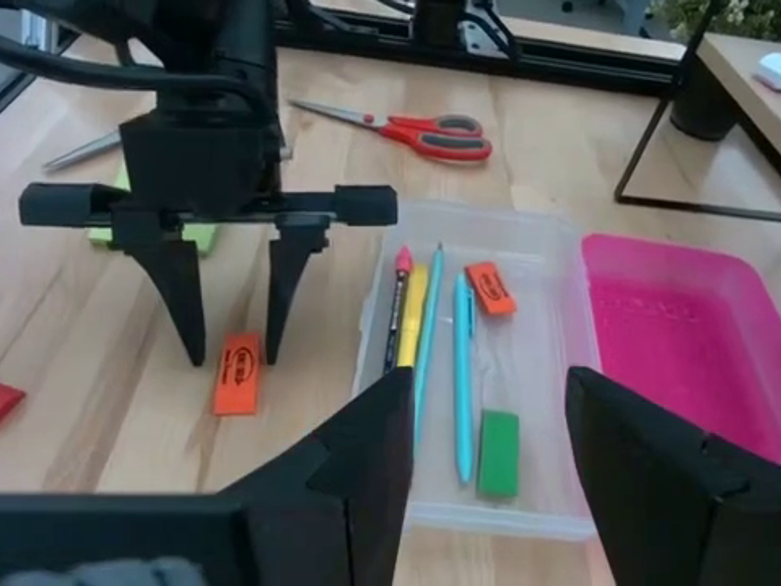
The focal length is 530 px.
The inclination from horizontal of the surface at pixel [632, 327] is 0°.
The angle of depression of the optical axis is 48°.
